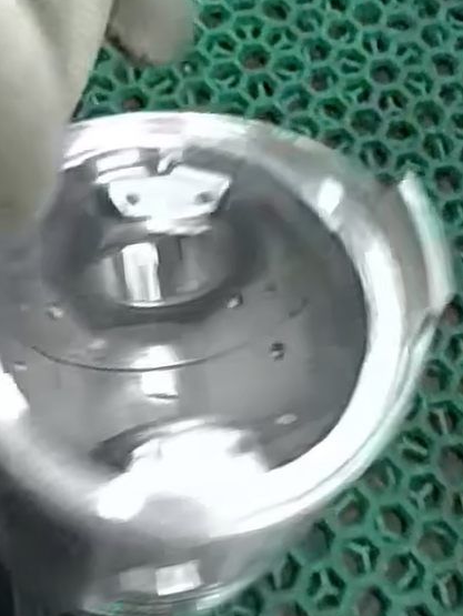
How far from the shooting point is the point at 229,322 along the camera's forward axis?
0.206 m

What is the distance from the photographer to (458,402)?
0.773ft

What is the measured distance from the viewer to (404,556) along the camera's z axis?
224mm

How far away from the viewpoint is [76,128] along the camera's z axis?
0.528 feet

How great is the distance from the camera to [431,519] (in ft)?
0.738

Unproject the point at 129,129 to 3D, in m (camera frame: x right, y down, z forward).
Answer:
(-0.021, -0.036, 0.165)

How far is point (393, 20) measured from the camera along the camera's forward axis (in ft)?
0.902

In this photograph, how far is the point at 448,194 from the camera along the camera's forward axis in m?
0.254

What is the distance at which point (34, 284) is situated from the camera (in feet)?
0.613

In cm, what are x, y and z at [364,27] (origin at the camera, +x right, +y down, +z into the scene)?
(4.5, -9.6, 27.2)

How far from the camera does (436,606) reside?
22.0 centimetres

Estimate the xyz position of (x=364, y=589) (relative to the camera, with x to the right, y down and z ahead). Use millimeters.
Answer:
(34, 70, 220)
